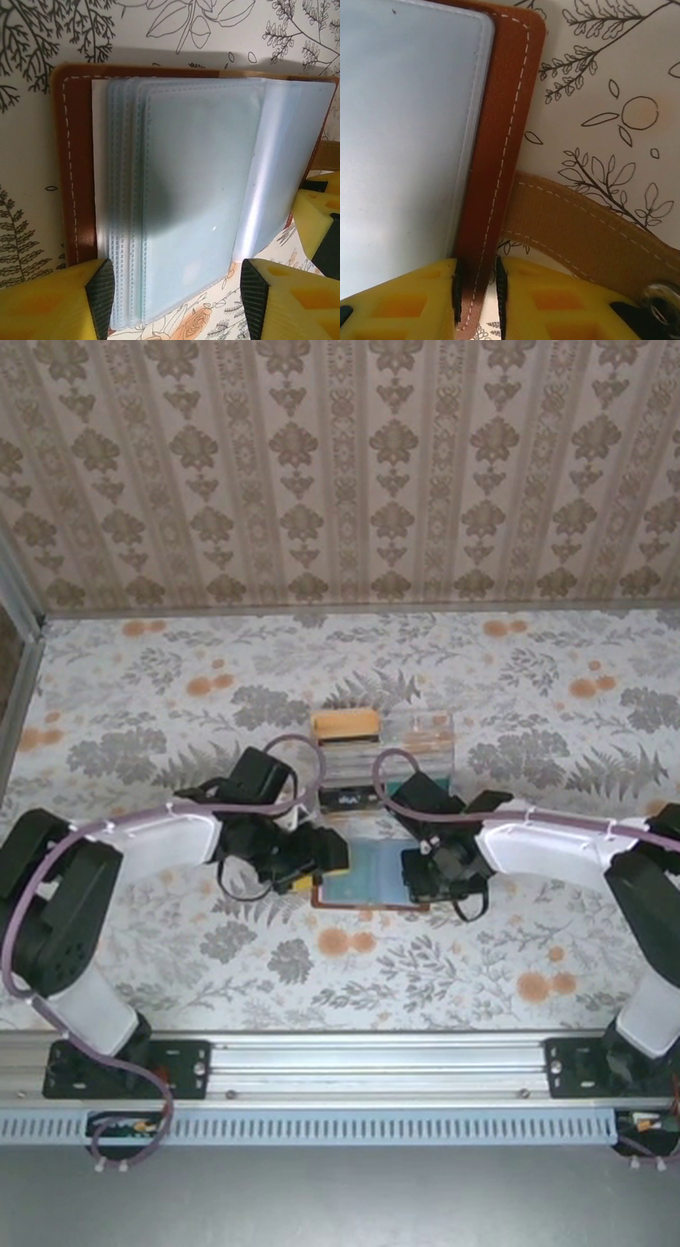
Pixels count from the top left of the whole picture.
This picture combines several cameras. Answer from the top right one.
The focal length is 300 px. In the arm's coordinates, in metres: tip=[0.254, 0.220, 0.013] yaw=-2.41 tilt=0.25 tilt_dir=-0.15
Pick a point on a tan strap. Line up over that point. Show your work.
Tan strap: at (587, 227)
Going straight down, the gripper lands at: (479, 270)
Offset right in the image ≈ 0.030 m
Offset up in the image ≈ 0.020 m
Image right, in the arm's axes = (cos(yaw), sin(yaw)) = (cos(-2.41), sin(-2.41)) = (-0.744, -0.668)
Image up, in the arm's axes = (-sin(yaw), cos(yaw)) = (0.668, -0.744)
Move = offset right * image right + offset up * image up = 0.030 * (-0.744, -0.668) + 0.020 * (0.668, -0.744) = (-0.009, -0.035) m
Target = tip + move = (0.254, 0.220) + (-0.009, -0.035) = (0.245, 0.185) m
Length of the move = sqrt((-0.009)^2 + (-0.035)^2) = 0.036 m
Lined up to begin with (within 0.02 m)? 0.036 >= 0.02, so no
